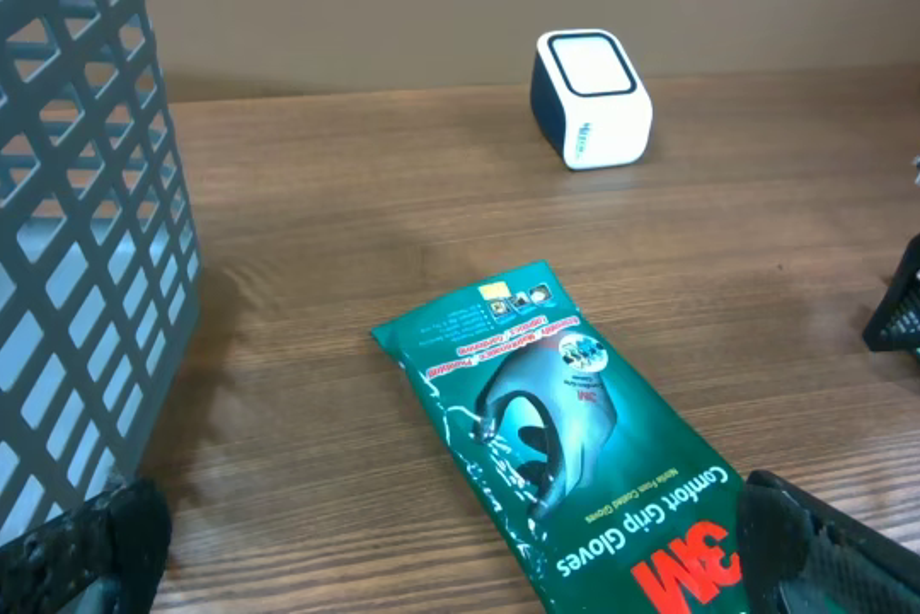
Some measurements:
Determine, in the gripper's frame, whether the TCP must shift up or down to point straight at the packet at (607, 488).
down
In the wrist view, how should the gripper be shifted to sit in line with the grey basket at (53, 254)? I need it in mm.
left by 141 millimetres; up by 4 millimetres
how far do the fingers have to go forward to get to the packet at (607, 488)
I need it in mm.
147 millimetres
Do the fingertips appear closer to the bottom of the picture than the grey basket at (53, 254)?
yes
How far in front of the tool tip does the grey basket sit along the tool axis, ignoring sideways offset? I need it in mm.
111 millimetres
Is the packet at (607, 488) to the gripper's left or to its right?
right
